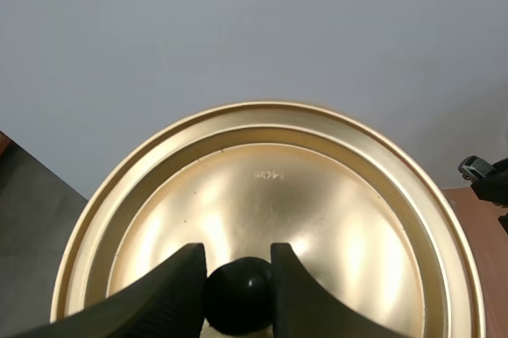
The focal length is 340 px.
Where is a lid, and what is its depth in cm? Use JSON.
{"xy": [240, 178], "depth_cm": 15.2}
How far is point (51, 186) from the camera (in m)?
2.065
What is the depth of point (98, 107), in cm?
43.8
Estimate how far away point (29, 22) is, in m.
0.350
